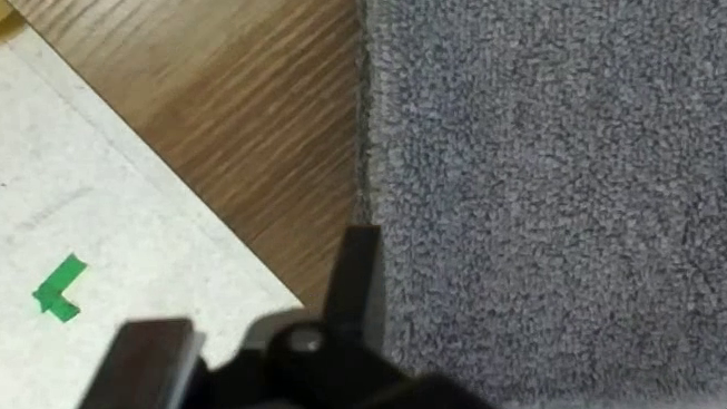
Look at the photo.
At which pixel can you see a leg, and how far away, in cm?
Leg not found.
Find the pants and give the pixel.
Not in view.
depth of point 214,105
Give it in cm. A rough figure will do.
27
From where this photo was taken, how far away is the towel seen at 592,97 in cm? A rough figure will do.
25
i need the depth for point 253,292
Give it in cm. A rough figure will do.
101
